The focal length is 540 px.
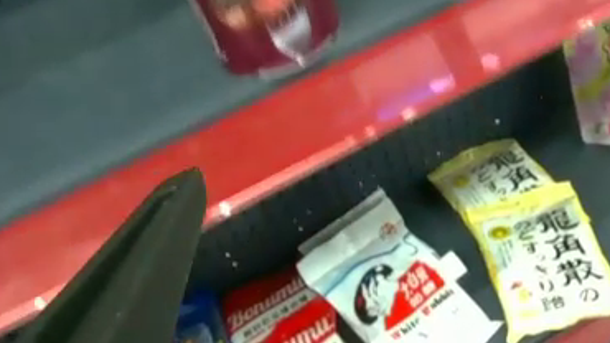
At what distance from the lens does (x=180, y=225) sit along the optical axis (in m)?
0.115

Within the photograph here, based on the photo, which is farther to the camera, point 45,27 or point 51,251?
point 45,27

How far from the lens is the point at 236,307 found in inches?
27.71

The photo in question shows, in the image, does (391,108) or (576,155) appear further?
(576,155)

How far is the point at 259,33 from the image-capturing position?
259 millimetres

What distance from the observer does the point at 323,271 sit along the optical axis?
0.637 m

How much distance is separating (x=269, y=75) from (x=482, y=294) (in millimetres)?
435

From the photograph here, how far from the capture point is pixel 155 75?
313mm

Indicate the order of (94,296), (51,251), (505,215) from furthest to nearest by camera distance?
1. (505,215)
2. (51,251)
3. (94,296)

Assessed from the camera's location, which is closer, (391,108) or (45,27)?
(391,108)

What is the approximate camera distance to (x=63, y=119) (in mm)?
314

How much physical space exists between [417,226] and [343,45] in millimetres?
472

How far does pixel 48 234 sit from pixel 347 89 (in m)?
0.151

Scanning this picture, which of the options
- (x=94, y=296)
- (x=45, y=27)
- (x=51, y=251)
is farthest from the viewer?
(x=45, y=27)

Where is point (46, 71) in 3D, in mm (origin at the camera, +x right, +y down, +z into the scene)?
(-161, -62, 373)

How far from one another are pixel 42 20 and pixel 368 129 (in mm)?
310

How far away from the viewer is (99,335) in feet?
0.274

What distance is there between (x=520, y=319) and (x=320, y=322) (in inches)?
8.52

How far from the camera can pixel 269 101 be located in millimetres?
262

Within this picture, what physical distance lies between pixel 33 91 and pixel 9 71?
0.056 meters

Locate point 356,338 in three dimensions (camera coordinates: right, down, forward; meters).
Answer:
(0.060, 0.192, 0.607)

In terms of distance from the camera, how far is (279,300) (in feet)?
2.219

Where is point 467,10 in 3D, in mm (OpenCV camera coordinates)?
(81, -79, 267)
